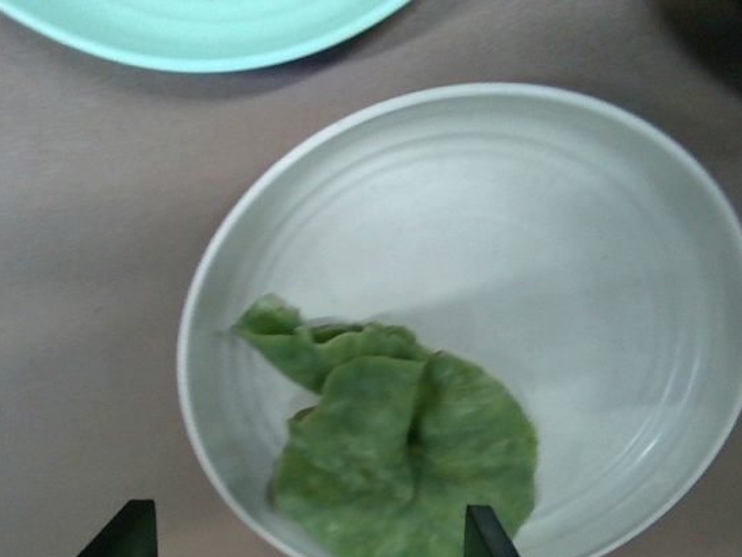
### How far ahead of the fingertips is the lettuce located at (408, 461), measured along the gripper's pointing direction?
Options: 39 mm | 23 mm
39 mm

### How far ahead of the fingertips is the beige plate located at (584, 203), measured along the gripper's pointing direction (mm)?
19 mm.

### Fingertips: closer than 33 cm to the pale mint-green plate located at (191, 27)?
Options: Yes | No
Yes

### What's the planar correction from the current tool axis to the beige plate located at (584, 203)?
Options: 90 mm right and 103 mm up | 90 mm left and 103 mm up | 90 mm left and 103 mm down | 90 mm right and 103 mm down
90 mm right and 103 mm up

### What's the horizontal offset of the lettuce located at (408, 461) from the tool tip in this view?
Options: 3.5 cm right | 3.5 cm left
3.5 cm right

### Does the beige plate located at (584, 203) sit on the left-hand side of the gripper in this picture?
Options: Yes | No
No

